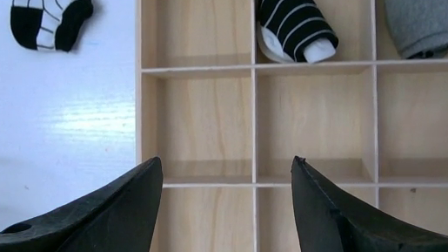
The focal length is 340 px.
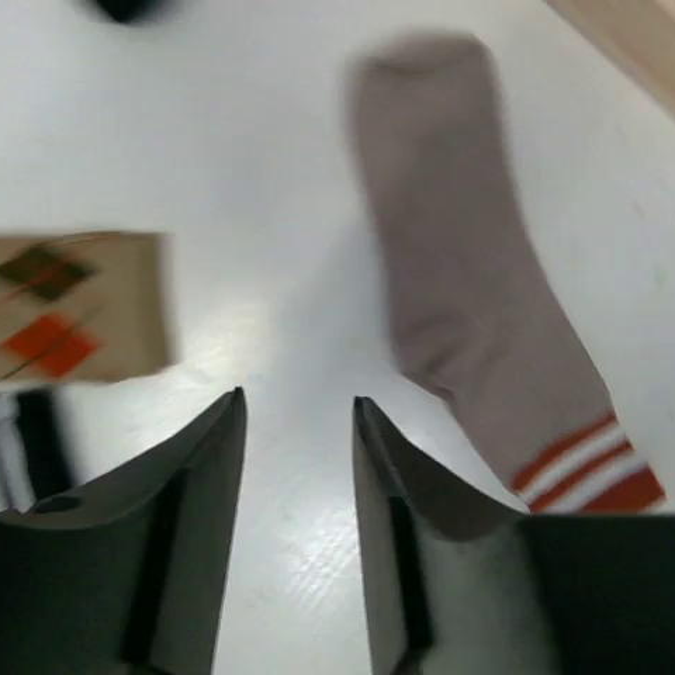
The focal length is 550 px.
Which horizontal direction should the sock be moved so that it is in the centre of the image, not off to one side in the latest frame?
Left
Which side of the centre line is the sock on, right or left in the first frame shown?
Right
